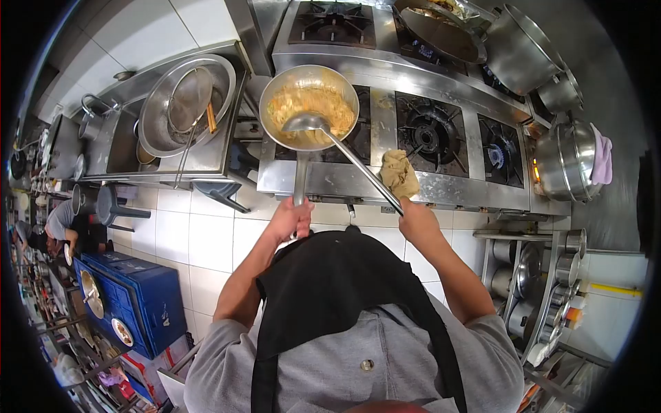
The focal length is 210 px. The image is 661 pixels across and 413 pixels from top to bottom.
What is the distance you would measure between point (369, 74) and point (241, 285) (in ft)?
2.59

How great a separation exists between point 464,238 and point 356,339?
1.65m

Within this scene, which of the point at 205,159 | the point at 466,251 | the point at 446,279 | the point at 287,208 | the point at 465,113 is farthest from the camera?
the point at 466,251

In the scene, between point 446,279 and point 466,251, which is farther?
point 466,251

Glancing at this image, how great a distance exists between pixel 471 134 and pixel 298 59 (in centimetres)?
77.1

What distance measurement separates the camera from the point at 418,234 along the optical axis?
0.41 meters

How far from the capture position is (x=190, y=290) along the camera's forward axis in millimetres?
1330

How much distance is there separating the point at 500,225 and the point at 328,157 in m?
1.71

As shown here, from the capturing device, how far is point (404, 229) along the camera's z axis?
446 mm

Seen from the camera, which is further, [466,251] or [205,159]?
[466,251]

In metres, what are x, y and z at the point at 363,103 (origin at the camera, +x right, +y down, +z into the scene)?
(0.113, -0.348, 0.674)

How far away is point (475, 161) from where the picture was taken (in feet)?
2.22

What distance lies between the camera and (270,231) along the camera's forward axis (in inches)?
17.91

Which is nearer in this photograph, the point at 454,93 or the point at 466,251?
the point at 454,93

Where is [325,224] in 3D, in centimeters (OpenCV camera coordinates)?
(-3.4, 14.0, 143.6)

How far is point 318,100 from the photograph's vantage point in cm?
53.9

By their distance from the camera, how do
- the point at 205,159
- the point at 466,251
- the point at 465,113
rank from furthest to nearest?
the point at 466,251 → the point at 465,113 → the point at 205,159

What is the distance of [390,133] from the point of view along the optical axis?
0.67 metres

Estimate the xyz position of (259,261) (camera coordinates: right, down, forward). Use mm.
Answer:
(-153, 124, 423)

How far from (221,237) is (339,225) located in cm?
85.3

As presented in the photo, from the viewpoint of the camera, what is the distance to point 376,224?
4.934ft

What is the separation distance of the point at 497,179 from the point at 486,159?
10.0 cm

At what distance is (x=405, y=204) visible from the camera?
45.0 centimetres
